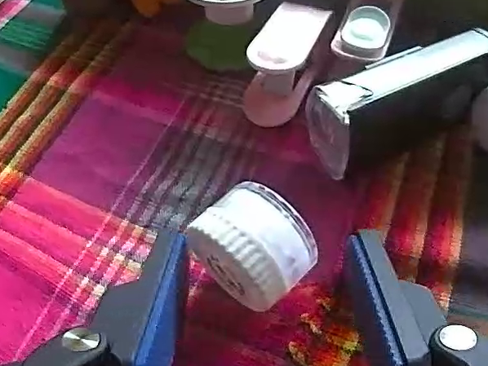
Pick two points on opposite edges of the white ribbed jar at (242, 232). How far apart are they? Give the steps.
True size ≈ 2.7 cm
Opposite edges: (213, 203), (296, 286)
Size in pixels = √((296 - 213)² + (286 - 203)²) = 117 px
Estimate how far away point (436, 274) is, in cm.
12.3
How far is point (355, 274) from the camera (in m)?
0.104
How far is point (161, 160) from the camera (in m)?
0.150
